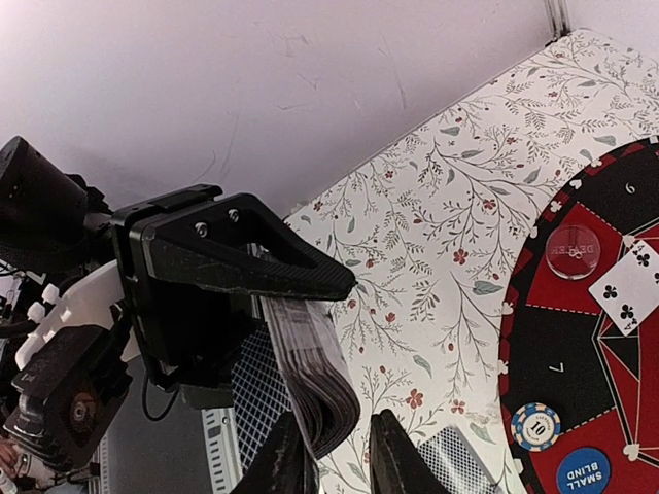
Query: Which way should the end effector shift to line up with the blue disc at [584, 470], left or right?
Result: Right.
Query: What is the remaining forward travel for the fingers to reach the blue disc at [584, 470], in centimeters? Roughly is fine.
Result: Around 4cm.
